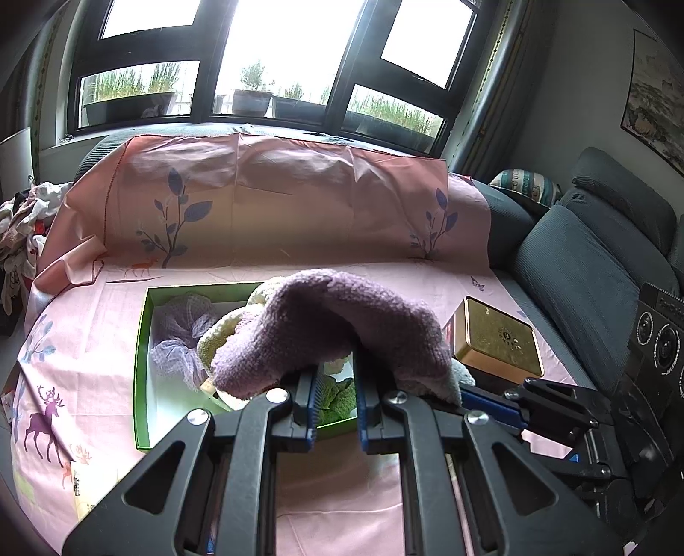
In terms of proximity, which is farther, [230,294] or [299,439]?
[230,294]

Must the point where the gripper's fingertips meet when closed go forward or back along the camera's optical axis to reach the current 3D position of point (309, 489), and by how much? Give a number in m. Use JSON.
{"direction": "forward", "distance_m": 0.080}

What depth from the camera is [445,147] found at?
50.37 inches

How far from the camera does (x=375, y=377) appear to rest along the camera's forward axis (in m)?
0.087

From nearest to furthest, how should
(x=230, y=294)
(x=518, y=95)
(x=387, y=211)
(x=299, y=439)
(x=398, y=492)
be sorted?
(x=299, y=439) < (x=398, y=492) < (x=230, y=294) < (x=387, y=211) < (x=518, y=95)

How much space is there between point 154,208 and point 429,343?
504mm

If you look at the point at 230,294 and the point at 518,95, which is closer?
the point at 230,294

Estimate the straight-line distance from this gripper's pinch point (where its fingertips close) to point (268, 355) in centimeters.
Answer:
4.8

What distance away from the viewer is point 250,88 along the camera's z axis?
0.862 metres

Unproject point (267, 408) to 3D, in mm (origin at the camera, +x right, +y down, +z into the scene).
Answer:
(-23, 39, 71)

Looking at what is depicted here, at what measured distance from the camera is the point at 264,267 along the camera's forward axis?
1.518 ft

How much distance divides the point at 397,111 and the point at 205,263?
122.9 cm

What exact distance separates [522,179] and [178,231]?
1225mm

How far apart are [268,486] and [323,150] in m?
0.575

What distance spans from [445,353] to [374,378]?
29mm

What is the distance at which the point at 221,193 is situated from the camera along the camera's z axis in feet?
1.371

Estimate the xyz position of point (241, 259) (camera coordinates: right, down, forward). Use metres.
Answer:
(-0.189, -0.039, 0.463)

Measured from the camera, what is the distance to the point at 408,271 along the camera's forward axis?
1.903ft

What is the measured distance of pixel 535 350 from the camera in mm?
260

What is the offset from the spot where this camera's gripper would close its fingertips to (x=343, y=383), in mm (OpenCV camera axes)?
(1, 81, 147)

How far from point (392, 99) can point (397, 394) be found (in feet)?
4.510

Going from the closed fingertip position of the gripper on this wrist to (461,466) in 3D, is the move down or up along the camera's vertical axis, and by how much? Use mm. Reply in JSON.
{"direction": "down", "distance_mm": 22}

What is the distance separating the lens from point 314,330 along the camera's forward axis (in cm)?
9.5

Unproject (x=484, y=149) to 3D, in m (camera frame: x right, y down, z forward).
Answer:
(0.707, -0.653, 1.061)

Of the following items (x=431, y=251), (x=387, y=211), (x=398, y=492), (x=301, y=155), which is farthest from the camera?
(x=431, y=251)

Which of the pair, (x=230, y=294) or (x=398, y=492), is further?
(x=230, y=294)

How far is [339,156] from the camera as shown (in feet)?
1.719
